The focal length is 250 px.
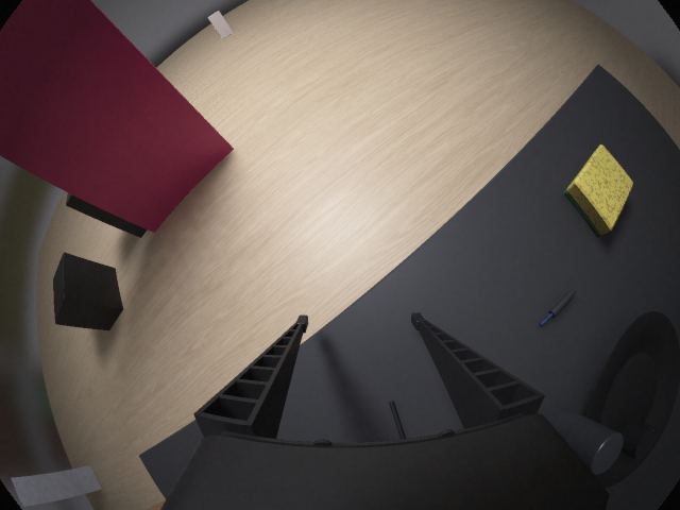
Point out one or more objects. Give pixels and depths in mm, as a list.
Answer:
- sponge (599, 191): 133 mm
- cylinder (564, 424): 97 mm

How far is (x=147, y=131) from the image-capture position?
753 mm

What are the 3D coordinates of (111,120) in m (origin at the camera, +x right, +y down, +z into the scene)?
(-0.889, -0.522, 0.595)

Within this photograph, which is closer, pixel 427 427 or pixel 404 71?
pixel 427 427

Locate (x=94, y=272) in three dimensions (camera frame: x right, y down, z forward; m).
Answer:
(-1.480, 0.105, 1.011)

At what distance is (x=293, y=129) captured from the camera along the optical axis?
1081mm

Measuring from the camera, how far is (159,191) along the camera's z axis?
39.97 inches

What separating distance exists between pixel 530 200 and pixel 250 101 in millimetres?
1540

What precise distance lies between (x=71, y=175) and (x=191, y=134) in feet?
1.97

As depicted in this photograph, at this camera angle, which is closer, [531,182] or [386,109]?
[531,182]

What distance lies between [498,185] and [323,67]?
1445 mm

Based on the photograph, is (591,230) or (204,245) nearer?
(591,230)

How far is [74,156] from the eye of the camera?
55.6 cm

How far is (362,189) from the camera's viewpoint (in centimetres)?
91.1

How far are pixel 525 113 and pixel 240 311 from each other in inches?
60.10

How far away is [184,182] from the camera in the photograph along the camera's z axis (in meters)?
1.08

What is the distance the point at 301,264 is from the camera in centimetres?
89.3

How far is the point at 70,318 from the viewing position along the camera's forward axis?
0.80m
